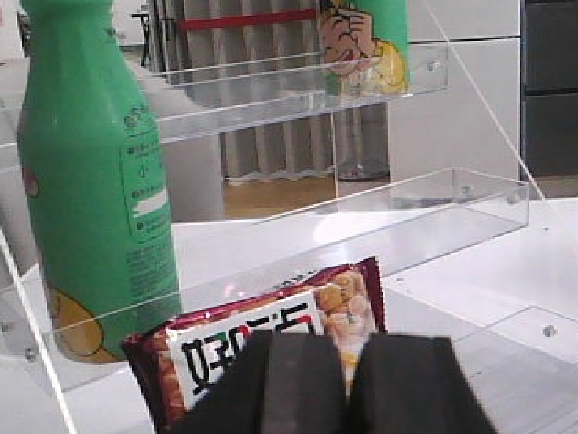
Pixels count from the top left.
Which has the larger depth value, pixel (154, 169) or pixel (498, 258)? Pixel (498, 258).
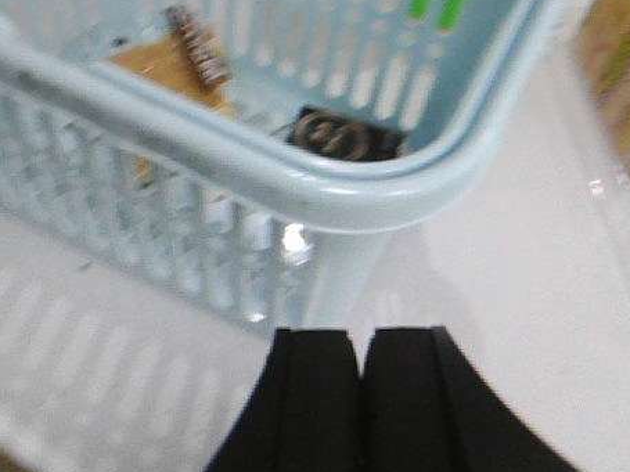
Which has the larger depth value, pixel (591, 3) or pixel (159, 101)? Pixel (591, 3).
